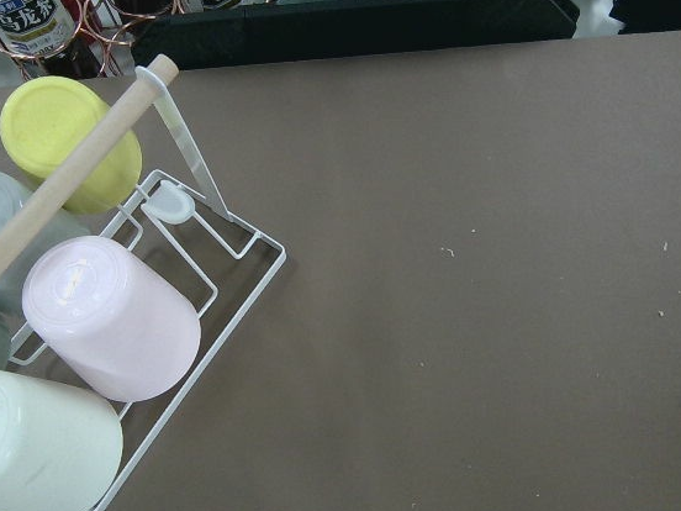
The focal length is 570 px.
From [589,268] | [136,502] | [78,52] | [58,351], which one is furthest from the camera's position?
[78,52]

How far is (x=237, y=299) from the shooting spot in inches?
17.09

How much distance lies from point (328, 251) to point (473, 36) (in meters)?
0.234

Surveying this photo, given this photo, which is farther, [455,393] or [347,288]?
[347,288]

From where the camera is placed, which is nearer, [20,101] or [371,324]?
[20,101]

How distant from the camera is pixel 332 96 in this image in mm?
500

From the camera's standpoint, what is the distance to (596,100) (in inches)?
19.53

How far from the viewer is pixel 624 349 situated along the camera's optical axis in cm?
42.0

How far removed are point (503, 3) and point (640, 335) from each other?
285 mm

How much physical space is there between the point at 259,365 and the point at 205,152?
187mm

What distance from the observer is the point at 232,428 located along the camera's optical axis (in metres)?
0.401

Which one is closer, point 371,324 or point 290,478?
point 290,478

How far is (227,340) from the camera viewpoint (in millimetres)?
424

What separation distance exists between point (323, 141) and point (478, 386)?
23.2 cm

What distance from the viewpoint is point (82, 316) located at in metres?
0.265

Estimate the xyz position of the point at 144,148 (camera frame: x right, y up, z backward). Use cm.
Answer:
(-16.5, 9.0, -48.3)

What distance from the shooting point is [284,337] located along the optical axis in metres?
0.424

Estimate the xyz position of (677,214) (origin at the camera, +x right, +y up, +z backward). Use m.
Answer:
(0.265, 0.032, -0.459)

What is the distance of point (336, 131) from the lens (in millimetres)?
487

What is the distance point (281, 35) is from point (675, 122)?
33.7 centimetres

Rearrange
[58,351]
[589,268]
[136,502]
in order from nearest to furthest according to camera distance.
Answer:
1. [58,351]
2. [136,502]
3. [589,268]

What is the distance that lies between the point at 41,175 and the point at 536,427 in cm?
35.2

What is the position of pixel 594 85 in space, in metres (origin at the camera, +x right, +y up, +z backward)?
(0.216, 0.145, -0.501)
